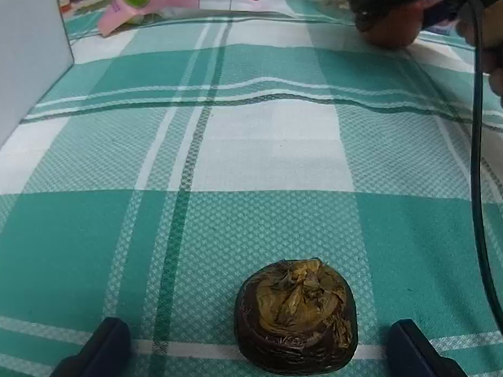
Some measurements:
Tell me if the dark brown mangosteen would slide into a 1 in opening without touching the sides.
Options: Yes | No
No
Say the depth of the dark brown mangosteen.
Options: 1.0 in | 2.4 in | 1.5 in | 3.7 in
3.7 in
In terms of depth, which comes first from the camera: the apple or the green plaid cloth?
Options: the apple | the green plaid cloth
the green plaid cloth
